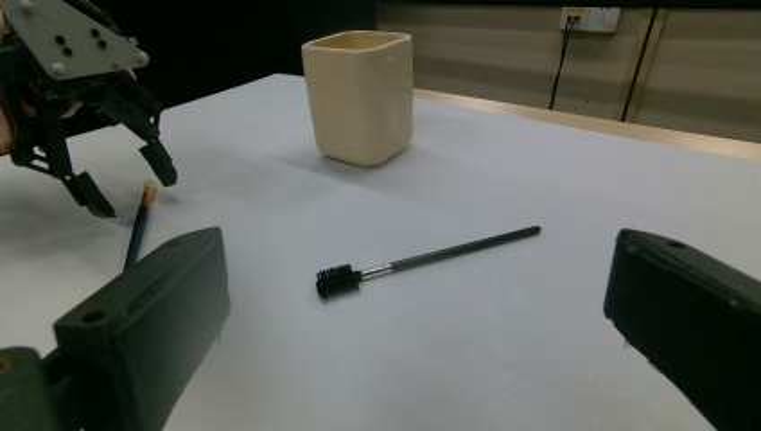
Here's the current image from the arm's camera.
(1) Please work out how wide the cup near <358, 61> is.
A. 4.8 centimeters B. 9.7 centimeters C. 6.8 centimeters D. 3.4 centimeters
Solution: B
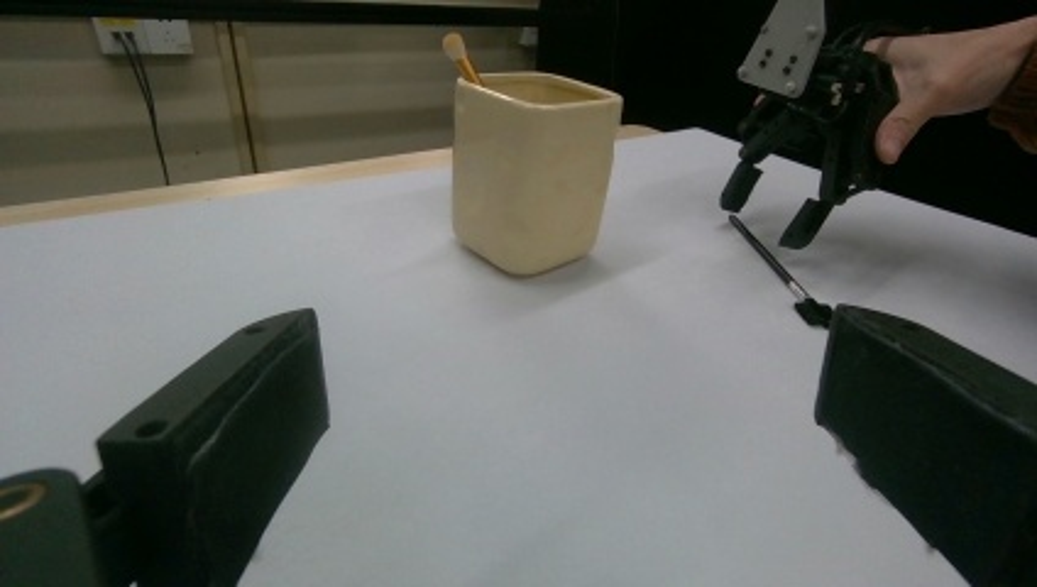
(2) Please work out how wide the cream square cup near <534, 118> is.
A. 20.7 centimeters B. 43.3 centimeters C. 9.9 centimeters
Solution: C
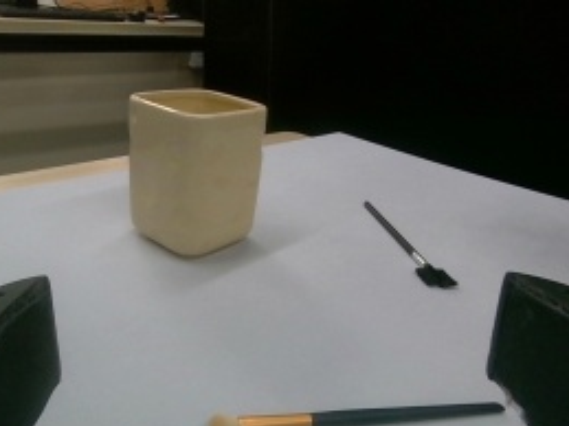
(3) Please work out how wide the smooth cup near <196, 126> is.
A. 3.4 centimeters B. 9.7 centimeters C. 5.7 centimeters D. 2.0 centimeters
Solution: B
